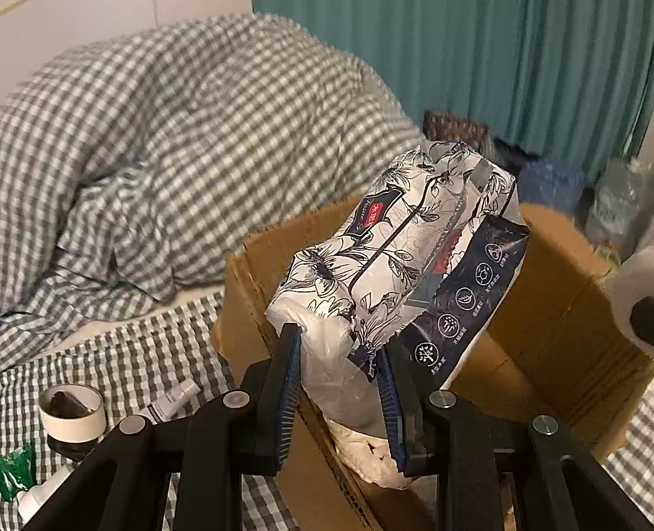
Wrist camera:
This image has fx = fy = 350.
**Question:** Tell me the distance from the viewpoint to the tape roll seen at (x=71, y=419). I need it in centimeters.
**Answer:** Roughly 25.5 cm from the viewpoint.

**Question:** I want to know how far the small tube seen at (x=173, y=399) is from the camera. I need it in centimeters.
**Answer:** It's roughly 32.8 cm from the lens.

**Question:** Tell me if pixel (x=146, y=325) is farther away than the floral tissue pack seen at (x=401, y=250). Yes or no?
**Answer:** yes

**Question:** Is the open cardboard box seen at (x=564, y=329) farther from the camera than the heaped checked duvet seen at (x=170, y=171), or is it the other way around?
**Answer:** It would be the heaped checked duvet.

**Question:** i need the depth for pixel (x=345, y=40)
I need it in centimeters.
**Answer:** It's roughly 123.4 cm from the lens.

